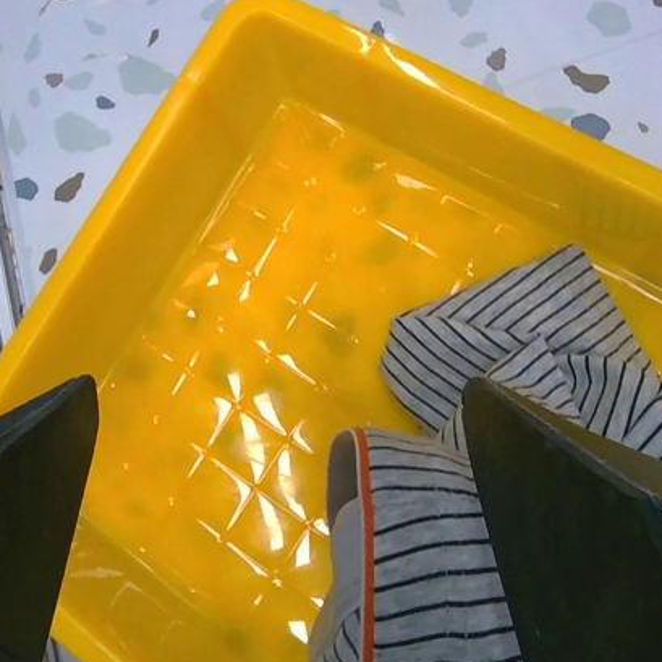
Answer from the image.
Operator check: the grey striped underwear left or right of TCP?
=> right
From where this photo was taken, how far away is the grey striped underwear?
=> 14.7 cm
